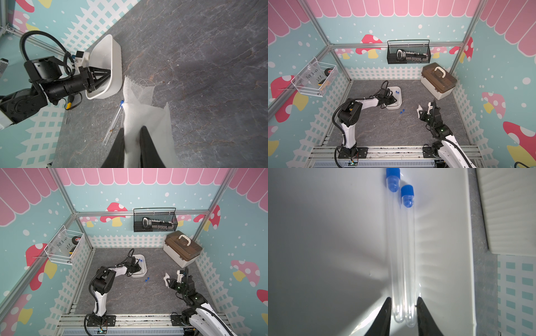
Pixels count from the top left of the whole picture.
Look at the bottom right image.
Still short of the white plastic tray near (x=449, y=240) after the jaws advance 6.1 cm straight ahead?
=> No
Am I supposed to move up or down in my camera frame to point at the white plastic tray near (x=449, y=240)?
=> Up
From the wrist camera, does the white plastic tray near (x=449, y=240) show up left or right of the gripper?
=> Right
